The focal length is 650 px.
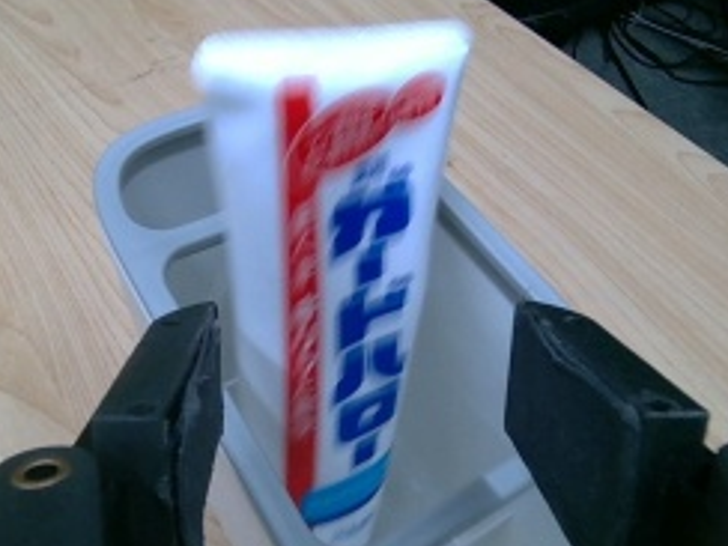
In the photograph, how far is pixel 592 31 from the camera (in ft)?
5.63

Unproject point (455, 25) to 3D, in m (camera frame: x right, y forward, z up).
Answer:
(0.055, 0.415, 0.153)

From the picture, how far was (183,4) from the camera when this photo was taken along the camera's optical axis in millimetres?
390

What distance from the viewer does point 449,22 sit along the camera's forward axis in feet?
1.36

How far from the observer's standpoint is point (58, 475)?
61 mm

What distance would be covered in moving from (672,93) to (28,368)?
1.66 meters

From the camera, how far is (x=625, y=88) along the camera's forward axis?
5.192 ft

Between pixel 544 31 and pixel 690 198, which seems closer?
pixel 690 198

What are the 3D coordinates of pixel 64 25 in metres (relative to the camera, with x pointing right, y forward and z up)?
(-0.172, 0.363, 0.142)

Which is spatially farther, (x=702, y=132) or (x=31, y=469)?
(x=702, y=132)

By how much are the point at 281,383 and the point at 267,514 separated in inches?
1.22

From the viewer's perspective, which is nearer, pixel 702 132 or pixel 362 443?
pixel 362 443

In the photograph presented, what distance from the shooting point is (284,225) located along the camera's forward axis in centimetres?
11.7

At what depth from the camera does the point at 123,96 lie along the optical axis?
1.095 feet

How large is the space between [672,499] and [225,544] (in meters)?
0.17

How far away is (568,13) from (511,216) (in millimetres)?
1518

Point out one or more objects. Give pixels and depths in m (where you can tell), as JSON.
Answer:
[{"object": "tube", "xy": [338, 246]}, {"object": "caddy", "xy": [159, 183], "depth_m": 0.160}]

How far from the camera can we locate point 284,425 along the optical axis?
13.5 centimetres
